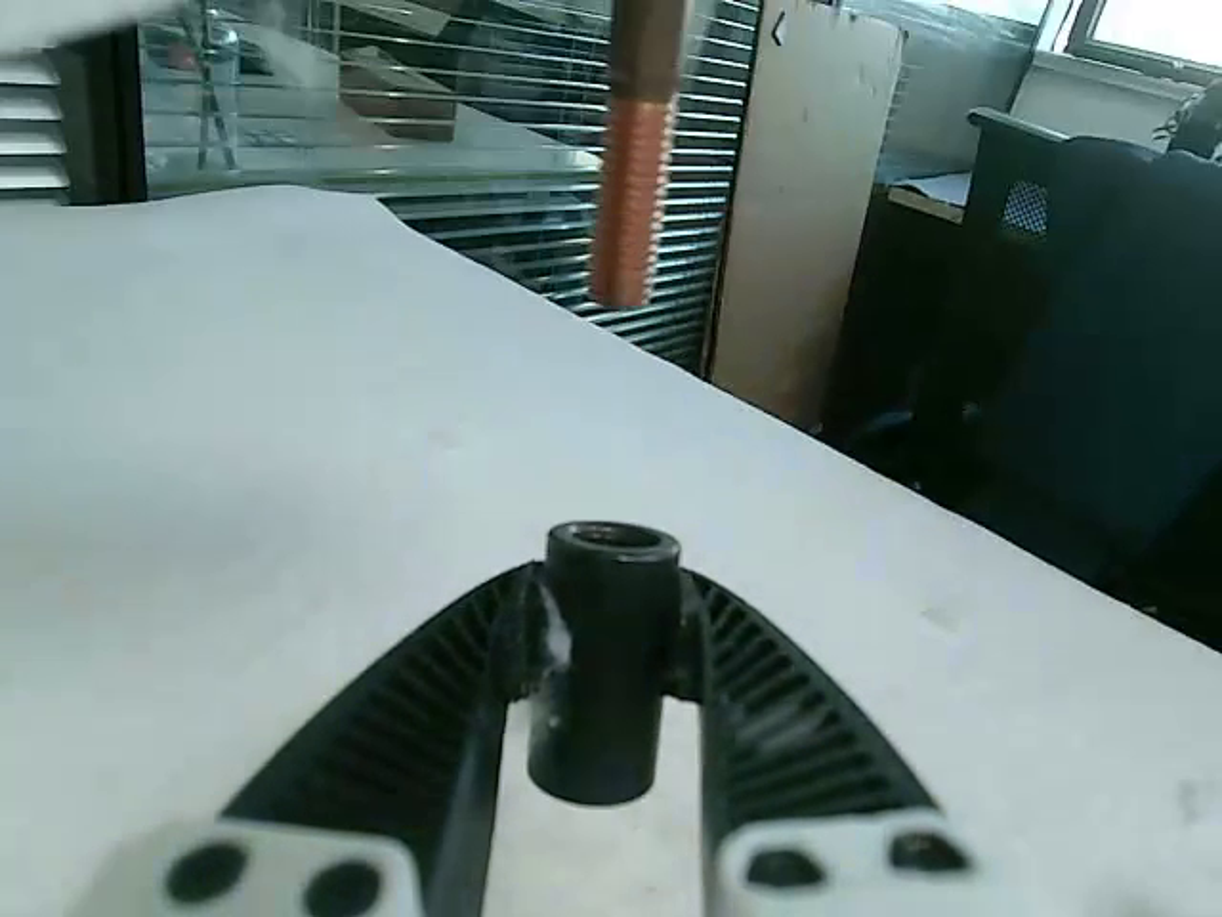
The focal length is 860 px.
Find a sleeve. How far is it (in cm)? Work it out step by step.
Location: (606, 671)
Edges: (602, 805), (616, 521)
Size in the image = √((616 - 602)² + (805 - 521)²) = 284 px
True size ≈ 4.1 cm
Depth = focal length × true size / size in the image = 860 × 4.1 / 284 = 12.4 cm
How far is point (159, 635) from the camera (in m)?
0.274
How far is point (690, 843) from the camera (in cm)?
25.2
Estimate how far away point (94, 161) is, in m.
0.619
